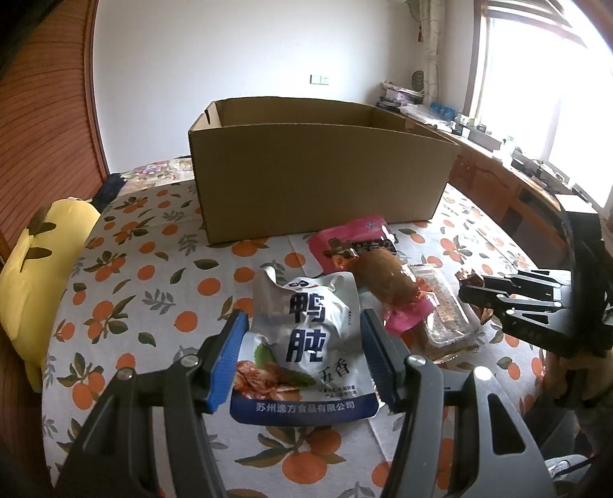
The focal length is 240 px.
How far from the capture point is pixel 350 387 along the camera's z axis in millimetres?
94

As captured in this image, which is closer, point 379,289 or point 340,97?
point 379,289

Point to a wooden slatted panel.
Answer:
(46, 135)

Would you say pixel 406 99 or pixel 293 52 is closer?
pixel 293 52

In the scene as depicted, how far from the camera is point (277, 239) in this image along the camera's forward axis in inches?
9.94

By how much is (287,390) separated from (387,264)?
0.402 feet

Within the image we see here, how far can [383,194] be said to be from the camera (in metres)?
0.253

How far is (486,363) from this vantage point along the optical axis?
0.494 ft

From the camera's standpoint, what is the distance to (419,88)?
5.474 ft

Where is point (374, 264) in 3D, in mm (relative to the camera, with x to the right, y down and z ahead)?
(55, 8, 179)

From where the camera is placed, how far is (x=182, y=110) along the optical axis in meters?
1.439

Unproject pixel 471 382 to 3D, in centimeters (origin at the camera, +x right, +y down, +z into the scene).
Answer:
(5.8, 4.5, 5.7)

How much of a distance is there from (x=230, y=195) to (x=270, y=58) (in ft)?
6.266

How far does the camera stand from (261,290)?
0.400 feet

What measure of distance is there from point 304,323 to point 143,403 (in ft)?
0.258

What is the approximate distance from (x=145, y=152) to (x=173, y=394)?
2.185m

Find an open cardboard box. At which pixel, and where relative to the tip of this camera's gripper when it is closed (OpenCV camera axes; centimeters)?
(317, 176), offset (1.2, -10.8, 8.3)

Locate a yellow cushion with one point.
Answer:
(38, 276)

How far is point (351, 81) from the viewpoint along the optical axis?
1.666 meters

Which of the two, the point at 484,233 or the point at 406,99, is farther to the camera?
the point at 406,99
